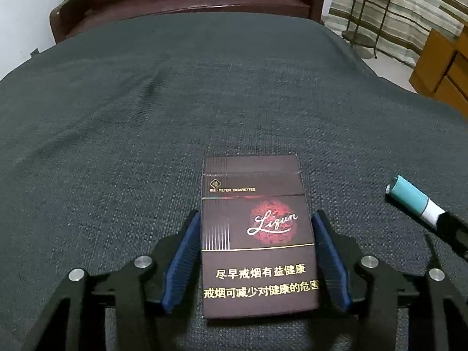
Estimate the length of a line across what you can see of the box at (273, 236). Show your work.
Real span: about 5.3 cm
Edge pixels: (201, 238), (313, 235)
Apparent span = sqrt((313 - 201)^2 + (238 - 235)^2) = 112 px
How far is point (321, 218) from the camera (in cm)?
11.1
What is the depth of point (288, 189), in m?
0.126
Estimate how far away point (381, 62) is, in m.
1.622
